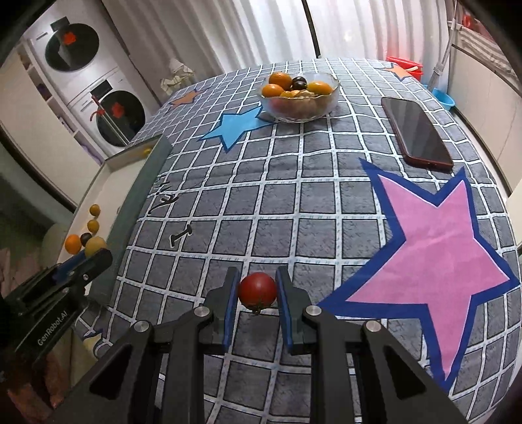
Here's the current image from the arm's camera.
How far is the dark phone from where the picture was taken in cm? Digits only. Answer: 19.1
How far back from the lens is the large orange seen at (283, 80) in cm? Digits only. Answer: 24.9
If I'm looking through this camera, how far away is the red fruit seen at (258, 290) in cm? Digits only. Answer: 10.5
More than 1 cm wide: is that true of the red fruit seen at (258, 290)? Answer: yes
